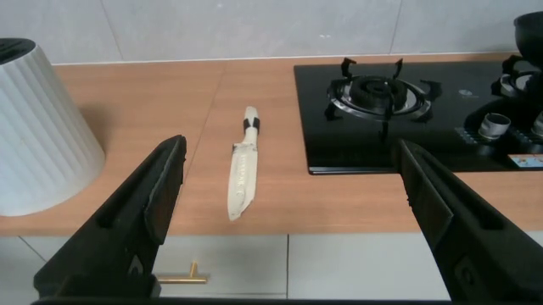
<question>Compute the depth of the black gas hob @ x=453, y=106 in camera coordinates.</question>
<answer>56.9 cm</answer>
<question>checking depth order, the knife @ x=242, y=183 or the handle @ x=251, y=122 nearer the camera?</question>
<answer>the knife</answer>
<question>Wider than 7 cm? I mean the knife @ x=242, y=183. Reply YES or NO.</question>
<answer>NO</answer>
